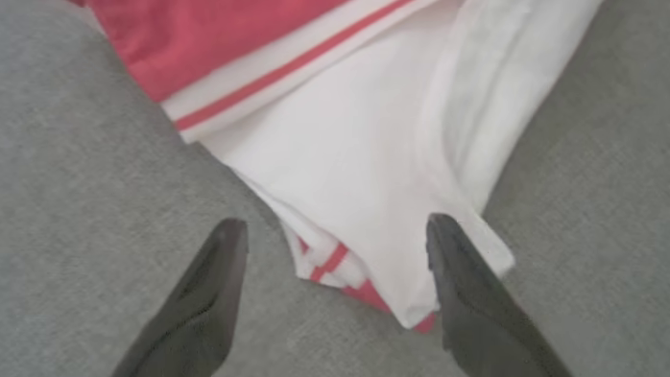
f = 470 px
How far would I have to move to get from the spot at [250, 61] to the spot at [57, 231] in a straight line?
a. 1.9 centimetres b. 3.9 centimetres c. 8.4 centimetres d. 17.7 centimetres
c
Give me the range from the camera to the spot at [92, 176].
a. 7.4 centimetres b. 15.6 centimetres
b
Is it more than 30 centimetres from the camera to the spot at [329, 247]?
a. Yes b. No
b
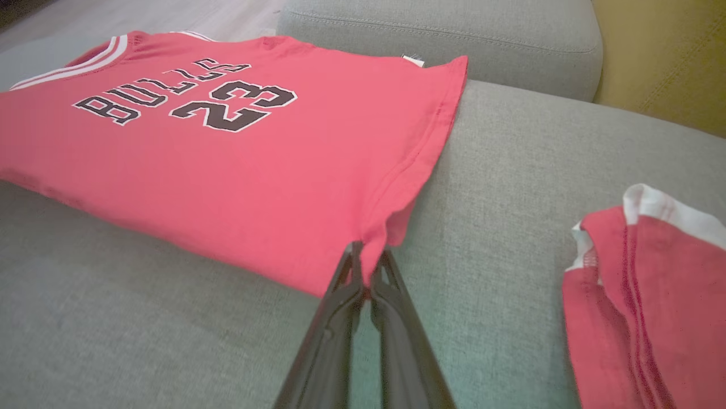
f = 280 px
How far would I have to move to get from the spot at [610, 333] to the spot at [178, 367] in a straight line?
a. 5.6 centimetres b. 21.3 centimetres c. 41.4 centimetres d. 10.9 centimetres
b
Give me the range from the camera to the spot at [447, 48].
a. 62.0 centimetres b. 42.0 centimetres
b
Is it more than 7 centimetres from the camera to the spot at [66, 320]?
a. Yes b. No
a
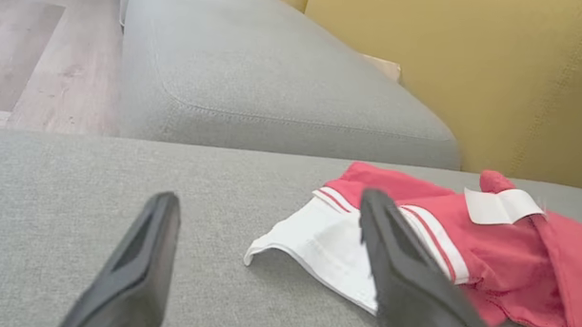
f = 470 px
How far would I have to move to get from the spot at [133, 285] to the spot at [156, 11] in a straight line?
a. 107.6 centimetres b. 199.6 centimetres
a
Give me the range from the camera to the spot at [531, 16].
a. 120.2 centimetres b. 79.5 centimetres c. 181.7 centimetres
b
Is it more than 200 centimetres from the camera to the spot at [427, 63]?
a. Yes b. No
b
